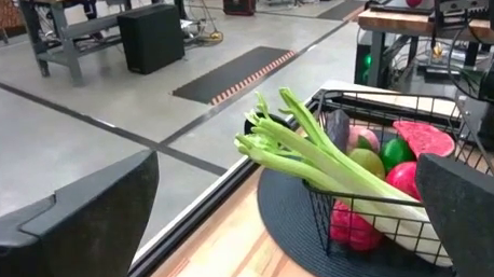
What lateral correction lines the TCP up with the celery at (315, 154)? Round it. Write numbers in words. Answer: Five centimetres to the right.
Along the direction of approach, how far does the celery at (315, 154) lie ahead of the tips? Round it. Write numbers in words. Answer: Twenty-five centimetres.
